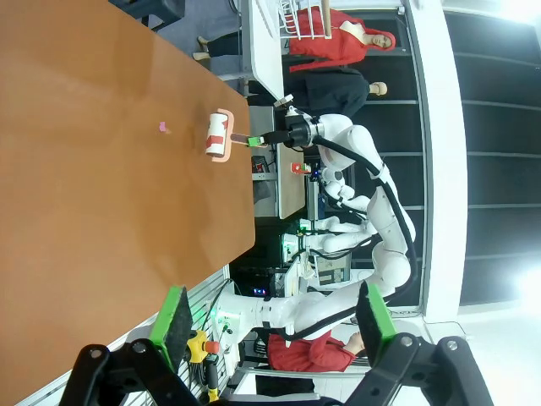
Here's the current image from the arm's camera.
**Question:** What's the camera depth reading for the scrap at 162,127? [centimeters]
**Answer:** Roughly 59.6 centimetres from the viewpoint.

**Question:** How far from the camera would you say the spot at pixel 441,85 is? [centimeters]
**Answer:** Somewhere near 275.3 centimetres.

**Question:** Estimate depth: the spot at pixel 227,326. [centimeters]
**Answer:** The spot at pixel 227,326 sits about 97.2 centimetres away.

